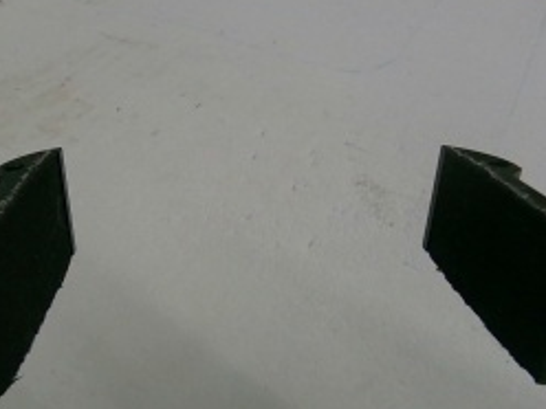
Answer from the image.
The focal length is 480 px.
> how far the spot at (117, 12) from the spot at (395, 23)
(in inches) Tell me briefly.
Estimated: 8 in.
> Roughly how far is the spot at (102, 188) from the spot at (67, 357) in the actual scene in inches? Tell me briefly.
Roughly 3 in in a straight line.
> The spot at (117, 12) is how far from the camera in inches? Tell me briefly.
It's about 13 in away.
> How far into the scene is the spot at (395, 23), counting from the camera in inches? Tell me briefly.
Close to 13 in.
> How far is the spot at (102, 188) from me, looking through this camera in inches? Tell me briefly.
Around 8 in.
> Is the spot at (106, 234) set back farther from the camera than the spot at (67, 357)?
yes
